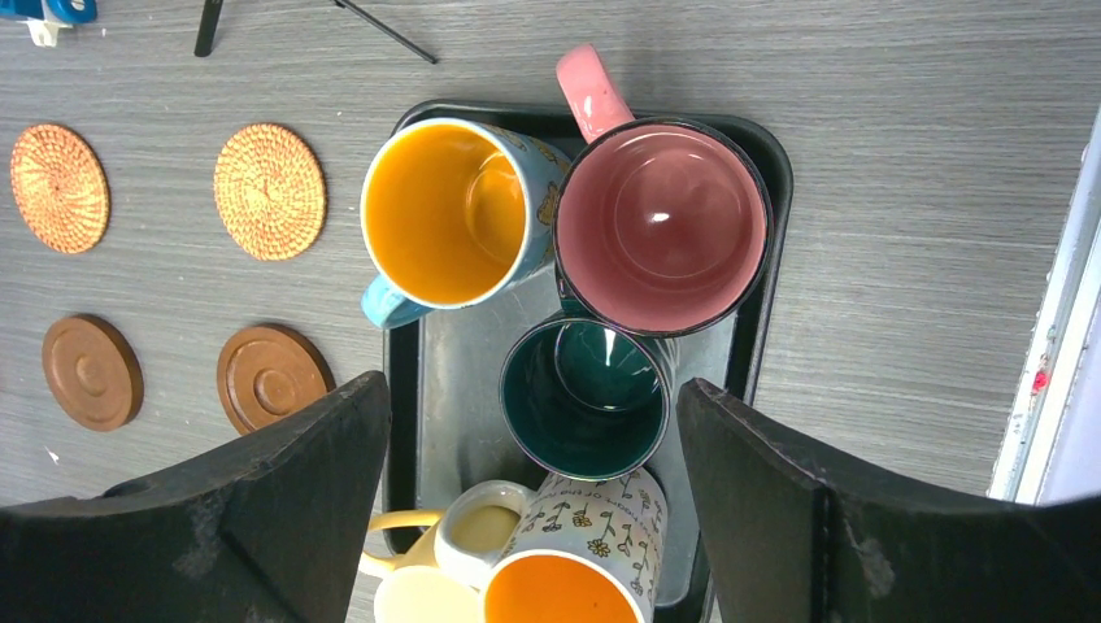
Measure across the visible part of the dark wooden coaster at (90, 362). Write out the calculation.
Physical size ≈ 10.8 cm
Opposite edges: (66, 318), (120, 426)
Apparent size = √((120 - 66)² + (426 - 318)²) = 121 px
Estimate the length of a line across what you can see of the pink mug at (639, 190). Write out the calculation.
Physical size ≈ 8.0 cm
Opposite edges: (563, 189), (767, 192)
Apparent size = √((767 - 563)² + (192 - 189)²) = 204 px
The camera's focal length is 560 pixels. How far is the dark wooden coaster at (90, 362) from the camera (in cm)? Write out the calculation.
Distance = focal length · physical size / apparent size = 560 · 10.8 / 121 = 50.0 cm
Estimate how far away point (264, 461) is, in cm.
8.7
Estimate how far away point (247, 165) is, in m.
0.409
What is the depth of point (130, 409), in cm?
50.0
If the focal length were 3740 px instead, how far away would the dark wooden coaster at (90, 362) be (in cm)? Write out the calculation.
Distance = focal length · physical size / apparent size = 3740 · 10.8 / 121 = 333.8 cm
